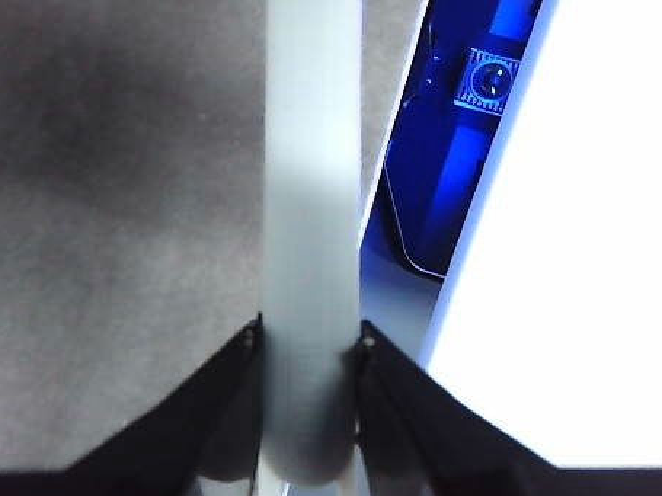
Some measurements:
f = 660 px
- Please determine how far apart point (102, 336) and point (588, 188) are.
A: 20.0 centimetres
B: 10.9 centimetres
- A
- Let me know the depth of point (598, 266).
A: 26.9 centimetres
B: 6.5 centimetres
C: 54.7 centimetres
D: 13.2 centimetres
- A
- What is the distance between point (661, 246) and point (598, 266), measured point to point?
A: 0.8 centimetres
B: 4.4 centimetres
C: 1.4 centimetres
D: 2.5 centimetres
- D
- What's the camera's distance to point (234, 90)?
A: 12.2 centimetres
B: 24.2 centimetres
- B
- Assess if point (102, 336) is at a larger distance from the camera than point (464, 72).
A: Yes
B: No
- B
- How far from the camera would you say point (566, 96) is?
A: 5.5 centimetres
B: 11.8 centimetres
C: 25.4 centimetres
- C
